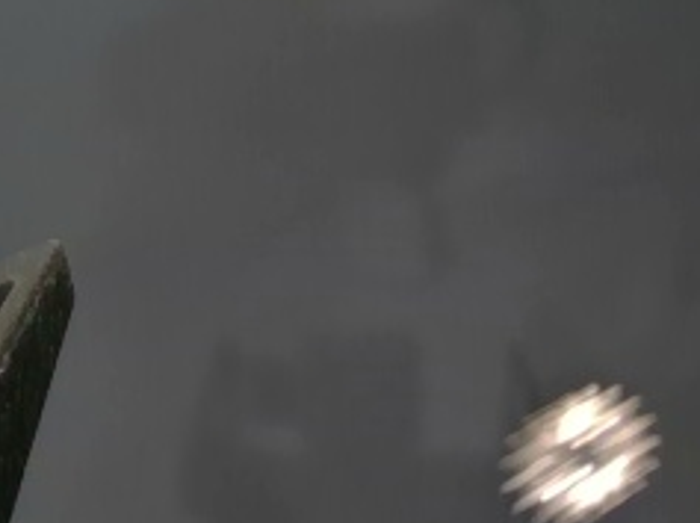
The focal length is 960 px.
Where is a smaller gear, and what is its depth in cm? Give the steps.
Pixel: (583, 453)
Opposite edges: (511, 503), (643, 414)
Size in pixels = sqrt((643 - 511)**2 + (503 - 414)**2) = 159 px
True size ~ 5.8 cm
Depth = focal length * true size / size in pixels = 960 * 5.8 / 159 = 35.0 cm
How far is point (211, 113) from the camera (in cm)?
34.7
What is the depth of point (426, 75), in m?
0.35
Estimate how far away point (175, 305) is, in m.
0.35
